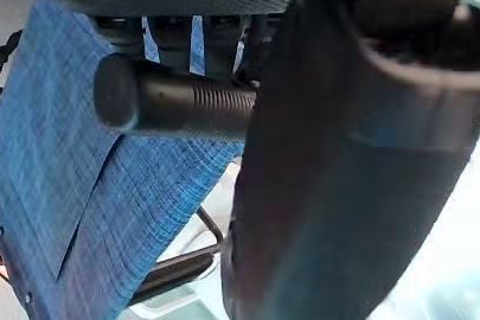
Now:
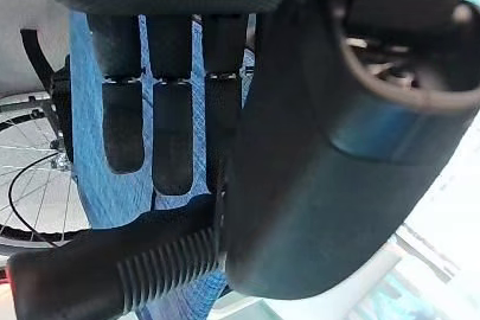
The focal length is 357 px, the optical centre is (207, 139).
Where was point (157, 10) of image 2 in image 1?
on the gripper
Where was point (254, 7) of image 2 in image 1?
on the gripper
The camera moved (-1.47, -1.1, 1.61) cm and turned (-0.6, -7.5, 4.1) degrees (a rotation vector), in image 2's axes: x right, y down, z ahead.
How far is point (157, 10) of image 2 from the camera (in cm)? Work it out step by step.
In image 1: it moves with the camera, so can't triangulate
Depth by eye: about 7.5 cm
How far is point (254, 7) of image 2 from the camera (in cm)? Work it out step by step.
In image 1: it moves with the camera, so can't triangulate
Depth by eye: about 6.7 cm
